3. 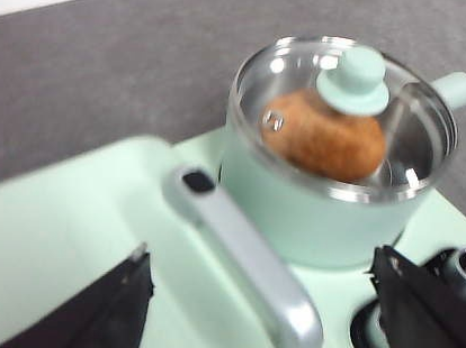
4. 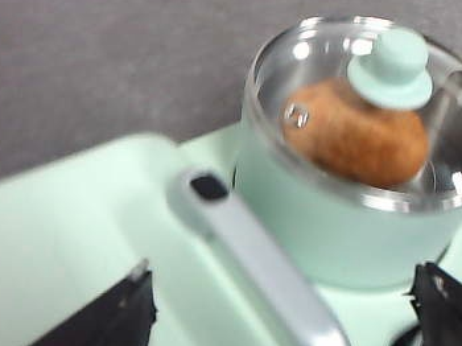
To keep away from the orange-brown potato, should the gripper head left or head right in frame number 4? left
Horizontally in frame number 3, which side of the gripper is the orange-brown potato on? right
